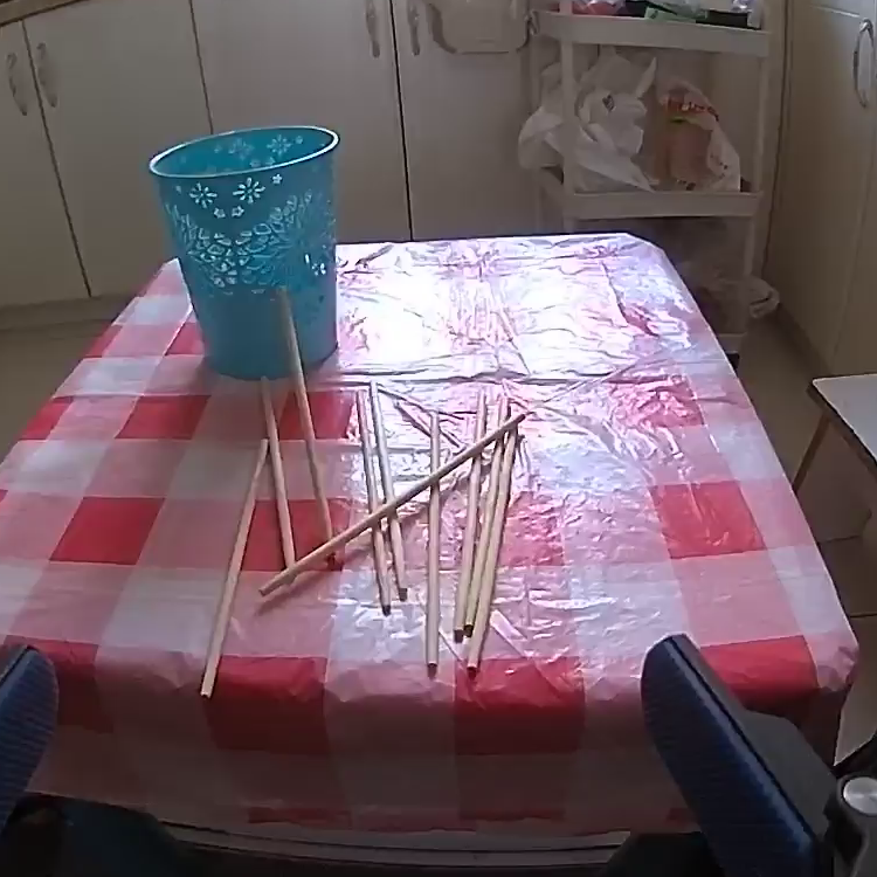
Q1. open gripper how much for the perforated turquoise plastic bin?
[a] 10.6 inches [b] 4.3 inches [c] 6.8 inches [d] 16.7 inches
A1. [b]

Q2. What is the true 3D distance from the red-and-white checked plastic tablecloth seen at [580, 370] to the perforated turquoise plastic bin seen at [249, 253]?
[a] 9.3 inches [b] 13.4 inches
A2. [a]

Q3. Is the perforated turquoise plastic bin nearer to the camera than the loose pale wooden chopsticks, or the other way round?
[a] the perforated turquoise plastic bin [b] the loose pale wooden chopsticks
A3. [b]

